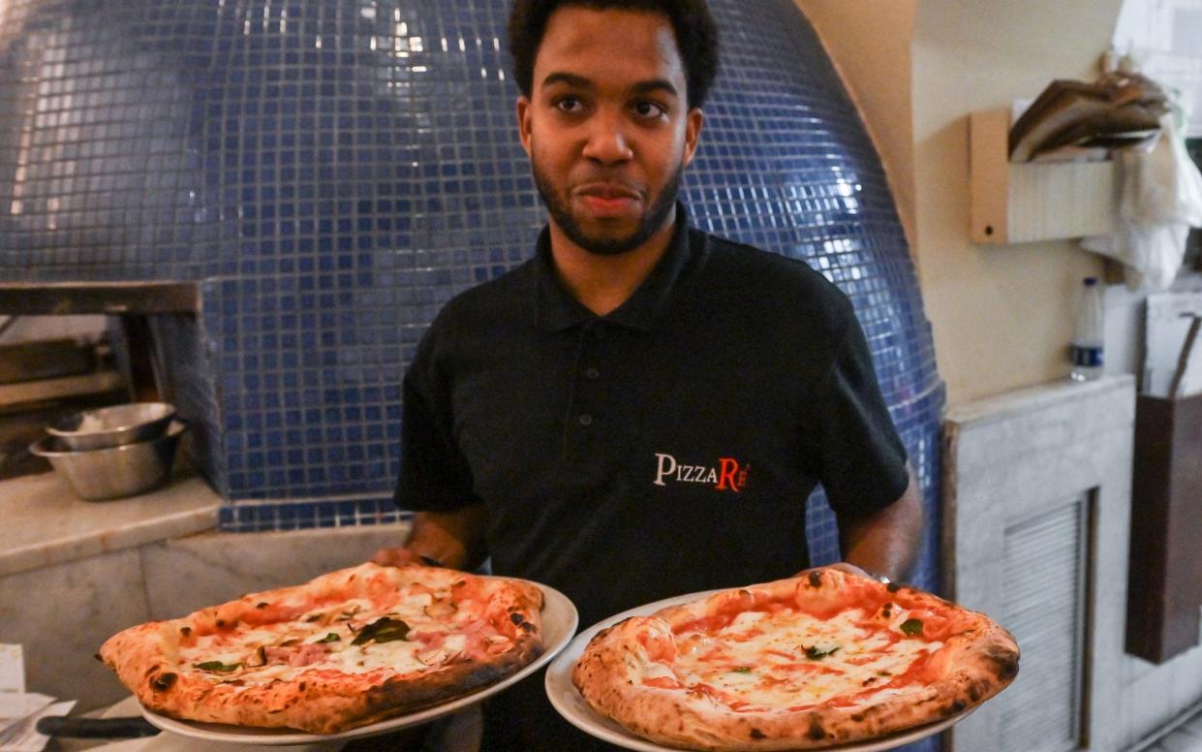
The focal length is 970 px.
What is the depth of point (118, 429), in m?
2.554
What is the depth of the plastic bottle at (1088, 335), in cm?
357.2
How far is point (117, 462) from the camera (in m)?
2.428
